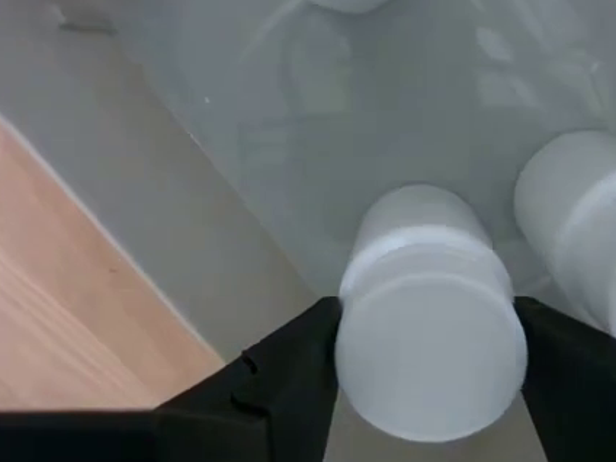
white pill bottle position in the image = (423,320)
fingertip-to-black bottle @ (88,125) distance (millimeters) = black bottle not found
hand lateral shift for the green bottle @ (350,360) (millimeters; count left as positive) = not in view
